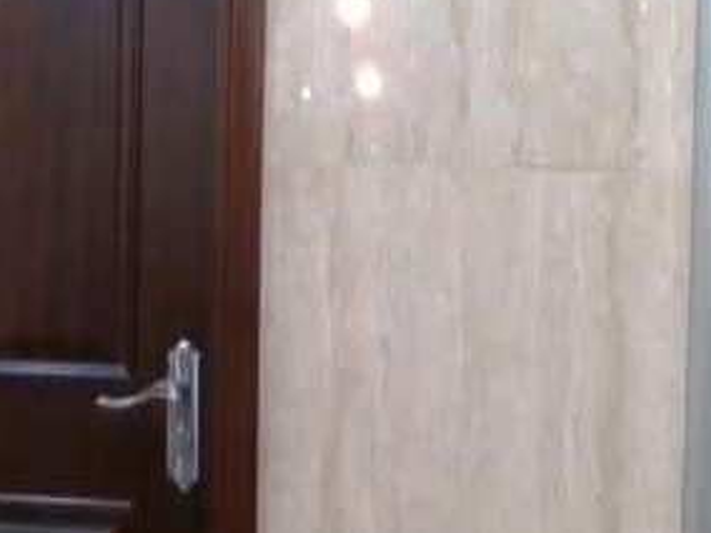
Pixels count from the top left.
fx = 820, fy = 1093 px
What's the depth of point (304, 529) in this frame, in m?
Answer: The depth is 0.958 meters.
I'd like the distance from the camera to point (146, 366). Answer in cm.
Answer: 106.7 centimeters or so.
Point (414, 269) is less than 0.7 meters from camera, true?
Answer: no
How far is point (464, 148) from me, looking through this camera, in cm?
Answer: Maybe 97.5 centimeters.
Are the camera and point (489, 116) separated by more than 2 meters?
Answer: no
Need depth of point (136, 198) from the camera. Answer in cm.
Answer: About 107.6 centimeters.
